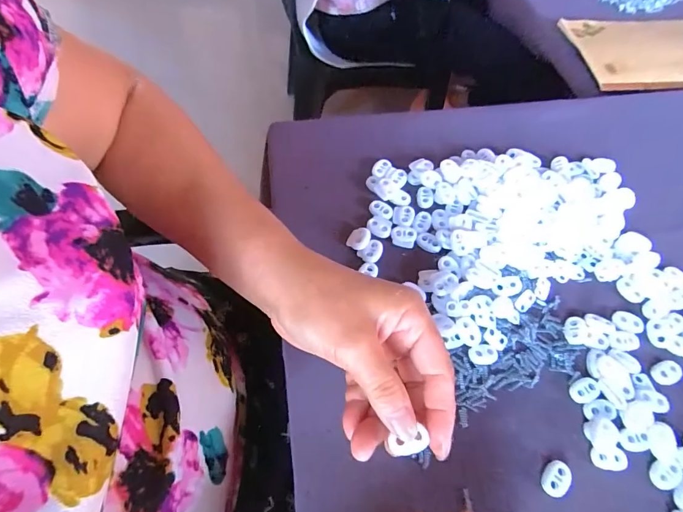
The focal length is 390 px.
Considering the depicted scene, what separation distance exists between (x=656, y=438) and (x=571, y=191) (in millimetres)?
209

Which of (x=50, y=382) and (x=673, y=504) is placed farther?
(x=673, y=504)

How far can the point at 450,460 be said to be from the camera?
10.43 inches

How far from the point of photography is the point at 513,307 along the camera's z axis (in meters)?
0.312

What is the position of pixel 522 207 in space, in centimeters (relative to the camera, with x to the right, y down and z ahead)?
(16.2, -4.3, 34.9)

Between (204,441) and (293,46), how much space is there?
0.785m

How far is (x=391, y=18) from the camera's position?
731mm

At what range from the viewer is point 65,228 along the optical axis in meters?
0.171

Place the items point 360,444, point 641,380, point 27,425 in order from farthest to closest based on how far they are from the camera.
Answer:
1. point 641,380
2. point 360,444
3. point 27,425

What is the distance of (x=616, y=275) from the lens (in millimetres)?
330

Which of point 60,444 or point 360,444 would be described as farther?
point 360,444

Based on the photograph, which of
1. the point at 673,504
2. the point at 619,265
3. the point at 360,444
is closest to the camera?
the point at 360,444

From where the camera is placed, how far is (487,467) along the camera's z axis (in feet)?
0.870

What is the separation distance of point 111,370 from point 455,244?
26.2cm

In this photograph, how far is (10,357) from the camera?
14.3 centimetres

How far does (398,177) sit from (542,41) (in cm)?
39.2

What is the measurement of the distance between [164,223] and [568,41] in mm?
564

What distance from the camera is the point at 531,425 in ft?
0.912

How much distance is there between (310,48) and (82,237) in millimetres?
745

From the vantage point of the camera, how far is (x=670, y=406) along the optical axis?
28.3 cm

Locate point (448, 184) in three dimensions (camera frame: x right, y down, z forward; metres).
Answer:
(0.099, -0.066, 0.361)

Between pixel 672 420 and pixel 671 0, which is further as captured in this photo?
pixel 671 0

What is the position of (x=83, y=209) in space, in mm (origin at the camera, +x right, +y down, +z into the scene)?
(-117, -21, 179)
